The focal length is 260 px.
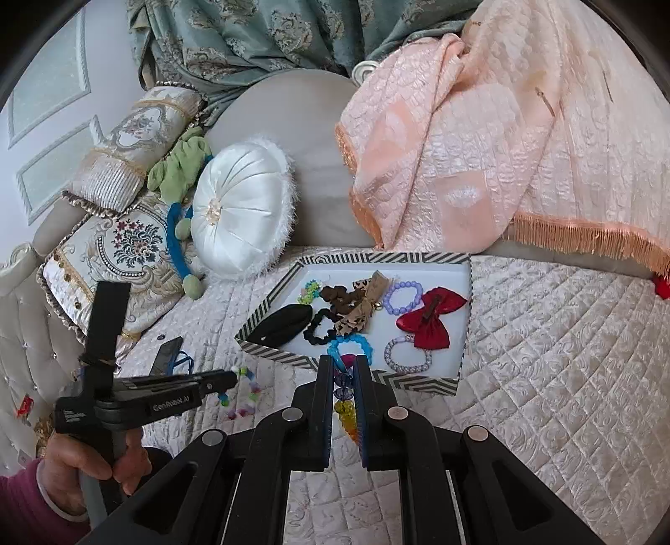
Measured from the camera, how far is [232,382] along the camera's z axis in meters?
0.240

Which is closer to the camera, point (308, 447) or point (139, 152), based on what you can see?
point (308, 447)

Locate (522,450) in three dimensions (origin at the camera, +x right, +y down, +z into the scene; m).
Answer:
(0.176, 0.145, 0.166)

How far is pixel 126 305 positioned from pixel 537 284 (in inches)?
19.30

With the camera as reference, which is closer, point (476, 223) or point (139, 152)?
point (476, 223)

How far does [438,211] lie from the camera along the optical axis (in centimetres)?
41.8

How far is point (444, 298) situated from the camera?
0.337m

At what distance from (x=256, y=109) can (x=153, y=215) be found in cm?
47.9

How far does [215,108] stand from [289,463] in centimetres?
103.0

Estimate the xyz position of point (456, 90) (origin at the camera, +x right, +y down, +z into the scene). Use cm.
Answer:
(22.2, -38.4, 32.6)

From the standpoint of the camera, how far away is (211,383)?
203 millimetres

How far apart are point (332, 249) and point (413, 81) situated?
0.442m

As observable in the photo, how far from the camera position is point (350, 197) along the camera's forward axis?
18.81 inches

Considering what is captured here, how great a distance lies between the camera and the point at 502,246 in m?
0.380

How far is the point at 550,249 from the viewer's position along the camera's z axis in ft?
1.028

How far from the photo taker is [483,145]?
30.9 centimetres

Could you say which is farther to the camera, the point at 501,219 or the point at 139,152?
the point at 139,152
